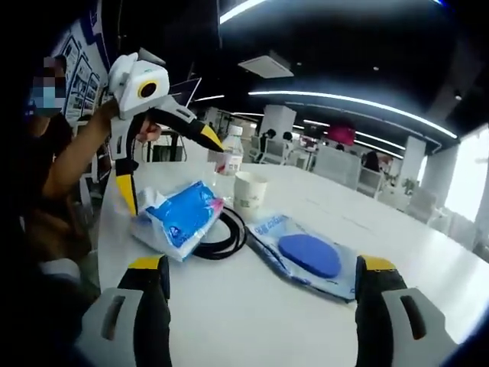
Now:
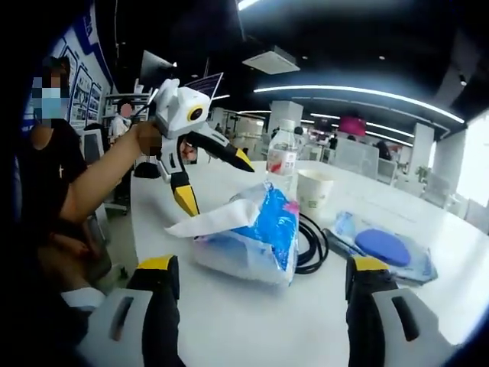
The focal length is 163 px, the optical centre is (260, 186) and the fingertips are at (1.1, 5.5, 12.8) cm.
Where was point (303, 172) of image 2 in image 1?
[239, 174]
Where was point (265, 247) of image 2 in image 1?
[161, 224]
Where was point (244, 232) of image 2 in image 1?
[152, 211]
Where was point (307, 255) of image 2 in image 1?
[222, 245]
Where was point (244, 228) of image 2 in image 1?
[151, 208]
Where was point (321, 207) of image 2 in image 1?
[254, 207]
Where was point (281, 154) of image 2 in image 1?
[226, 156]
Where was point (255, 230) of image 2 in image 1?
[161, 212]
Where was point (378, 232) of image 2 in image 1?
[311, 239]
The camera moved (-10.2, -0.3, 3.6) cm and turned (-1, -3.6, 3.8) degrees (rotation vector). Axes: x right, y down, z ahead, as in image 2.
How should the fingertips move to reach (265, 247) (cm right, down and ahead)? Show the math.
Same point in image 1: (161, 224)
Lens distortion: too large to triangulate
Estimated depth ≈ 12.7 cm
Right of the camera ≈ 0.4 cm
Down from the camera ≈ 5.1 cm
From the fingertips = (right, down, depth) - fingertips = (0.4, 5.1, 12.7) - (1.1, 5.5, 12.8) = (-0.7, -0.4, -0.1) cm
Between the fingers? yes
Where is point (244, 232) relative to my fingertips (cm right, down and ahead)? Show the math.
Same point in image 1: (152, 211)
Lens distortion: too large to triangulate
Estimated depth ≈ 13.4 cm
Right of the camera = (x - centre x) · depth / focal length = (244 - 260) · 13.4 / 163 = -1.3 cm
Down from the camera = (y - centre y) · depth / focal length = (232 - 186) · 13.4 / 163 = 3.8 cm
From the fingertips = (right, down, depth) - fingertips = (-1.3, 3.8, 13.4) - (1.1, 5.5, 12.8) = (-2.4, -1.7, 0.6) cm
Between the fingers? maybe
